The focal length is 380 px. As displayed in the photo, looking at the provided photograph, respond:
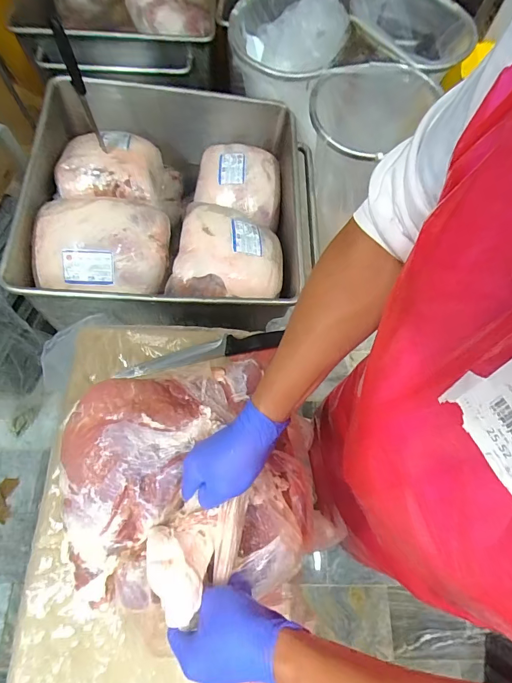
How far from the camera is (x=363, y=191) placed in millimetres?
1031

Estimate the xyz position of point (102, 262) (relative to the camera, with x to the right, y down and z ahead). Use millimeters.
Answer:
(-344, -176, 842)

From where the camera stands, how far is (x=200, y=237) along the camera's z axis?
2.948 ft

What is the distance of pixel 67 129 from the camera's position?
41.90 inches

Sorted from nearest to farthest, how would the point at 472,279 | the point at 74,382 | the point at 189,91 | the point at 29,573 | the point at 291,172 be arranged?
1. the point at 472,279
2. the point at 29,573
3. the point at 74,382
4. the point at 189,91
5. the point at 291,172

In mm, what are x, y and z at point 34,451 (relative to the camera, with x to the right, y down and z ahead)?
(-752, 374, 1275)

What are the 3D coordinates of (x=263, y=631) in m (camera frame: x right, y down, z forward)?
(0.007, 0.258, 0.333)

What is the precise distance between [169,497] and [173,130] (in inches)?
40.78

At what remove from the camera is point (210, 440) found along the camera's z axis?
0.431 m

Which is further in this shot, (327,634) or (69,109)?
(327,634)

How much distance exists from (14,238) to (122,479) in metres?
0.643

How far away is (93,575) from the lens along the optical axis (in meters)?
0.423

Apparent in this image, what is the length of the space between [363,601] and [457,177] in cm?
137.9

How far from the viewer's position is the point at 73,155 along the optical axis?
901 mm

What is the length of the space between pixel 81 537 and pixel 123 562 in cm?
5.9

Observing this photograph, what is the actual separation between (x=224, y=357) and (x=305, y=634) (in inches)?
16.86

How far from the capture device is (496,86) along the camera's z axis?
0.617ft

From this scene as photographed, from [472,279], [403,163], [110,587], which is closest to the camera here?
[472,279]

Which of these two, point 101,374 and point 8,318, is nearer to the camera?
point 101,374

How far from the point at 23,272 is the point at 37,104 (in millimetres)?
1437

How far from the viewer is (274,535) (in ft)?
1.522

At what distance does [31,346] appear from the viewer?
47.87 inches

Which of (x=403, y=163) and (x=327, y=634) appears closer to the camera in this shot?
(x=403, y=163)
